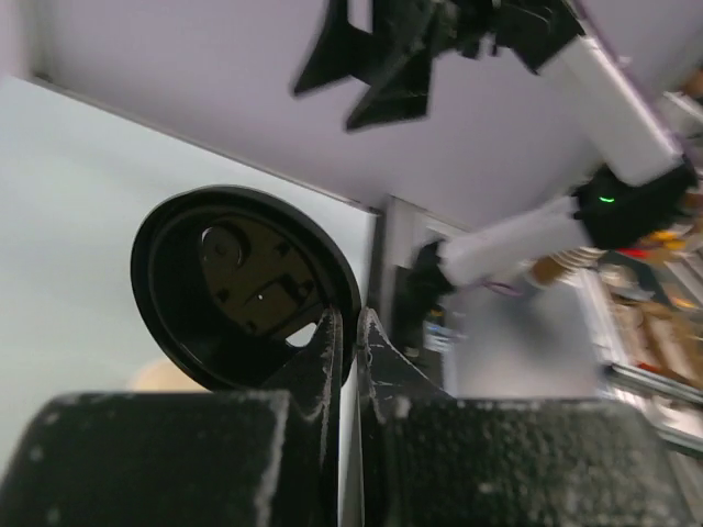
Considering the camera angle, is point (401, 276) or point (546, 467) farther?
point (401, 276)

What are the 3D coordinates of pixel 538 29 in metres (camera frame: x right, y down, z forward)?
(0.171, -0.222, 0.397)

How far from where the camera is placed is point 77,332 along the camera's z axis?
1.751ft

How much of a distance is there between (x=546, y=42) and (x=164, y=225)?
1.329 feet

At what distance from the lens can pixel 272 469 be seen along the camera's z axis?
3.4 centimetres

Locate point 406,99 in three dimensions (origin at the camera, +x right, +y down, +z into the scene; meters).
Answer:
(0.047, -0.152, 0.389)

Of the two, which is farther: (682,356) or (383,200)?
(682,356)

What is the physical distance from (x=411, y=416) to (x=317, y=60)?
0.454m

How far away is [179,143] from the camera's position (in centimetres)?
82.4

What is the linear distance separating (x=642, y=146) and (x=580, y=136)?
1.391 ft

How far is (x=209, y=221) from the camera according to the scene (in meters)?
0.156

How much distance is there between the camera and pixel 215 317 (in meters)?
0.180

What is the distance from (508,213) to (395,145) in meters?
0.314

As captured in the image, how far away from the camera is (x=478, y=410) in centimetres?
3.4

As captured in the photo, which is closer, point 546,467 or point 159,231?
point 546,467

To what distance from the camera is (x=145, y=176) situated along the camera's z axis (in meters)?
0.739

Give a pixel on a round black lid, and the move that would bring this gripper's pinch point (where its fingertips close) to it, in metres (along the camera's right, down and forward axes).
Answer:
(187, 296), offset (-0.066, -0.005, 0.025)

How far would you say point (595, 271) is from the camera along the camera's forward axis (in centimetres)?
113.7
